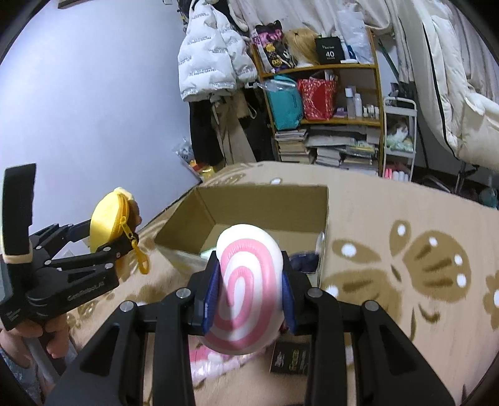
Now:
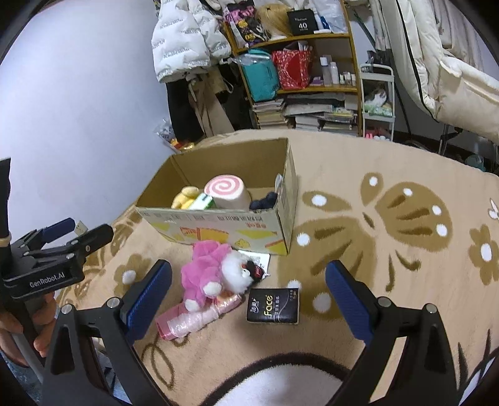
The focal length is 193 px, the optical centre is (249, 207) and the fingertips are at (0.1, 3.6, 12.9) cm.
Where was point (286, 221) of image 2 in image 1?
[321, 278]
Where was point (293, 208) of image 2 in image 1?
[324, 259]
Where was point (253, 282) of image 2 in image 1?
[280, 335]
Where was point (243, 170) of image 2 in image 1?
[274, 215]
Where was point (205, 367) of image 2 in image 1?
out of view
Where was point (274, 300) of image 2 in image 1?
[300, 355]
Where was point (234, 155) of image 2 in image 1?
[268, 199]
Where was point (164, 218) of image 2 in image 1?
[188, 261]
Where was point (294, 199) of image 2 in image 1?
[325, 249]
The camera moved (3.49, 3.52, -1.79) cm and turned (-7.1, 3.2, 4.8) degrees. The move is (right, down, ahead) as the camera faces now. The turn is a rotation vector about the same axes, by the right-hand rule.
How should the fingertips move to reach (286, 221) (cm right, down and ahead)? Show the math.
In image 1: (321, 278)
Lens distortion: too large to triangulate
Estimated depth ≈ 25.1 cm
Right of the camera ≈ 5.0 cm
Down from the camera ≈ 1.9 cm
From the fingertips = (right, down, depth) - fingertips = (5.0, 1.9, 25.1) - (0.1, 3.6, 12.9) = (4.9, -1.7, 12.2) cm
Between the fingers? no
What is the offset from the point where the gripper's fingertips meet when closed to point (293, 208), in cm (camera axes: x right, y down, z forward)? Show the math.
In image 1: (324, 259)
Lens distortion: too large to triangulate
Estimated depth ≈ 31.4 cm
Right of the camera ≈ 7.4 cm
Down from the camera ≈ 0.2 cm
From the fingertips = (right, down, depth) - fingertips = (7.4, 0.2, 31.4) - (0.1, 3.6, 12.9) = (7.3, -3.4, 18.5) cm
Between the fingers? no
